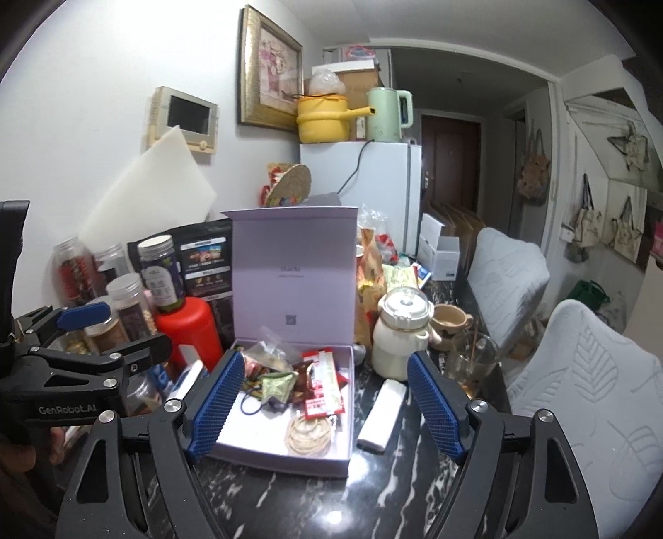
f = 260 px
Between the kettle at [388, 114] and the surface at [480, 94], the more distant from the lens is the surface at [480, 94].
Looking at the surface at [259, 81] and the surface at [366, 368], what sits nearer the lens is the surface at [366, 368].
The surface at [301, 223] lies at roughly 16.8 inches from the camera.
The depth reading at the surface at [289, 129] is 37.9 inches.
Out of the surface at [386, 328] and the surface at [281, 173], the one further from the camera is the surface at [281, 173].
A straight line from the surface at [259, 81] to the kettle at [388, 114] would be 20.2 inches long.
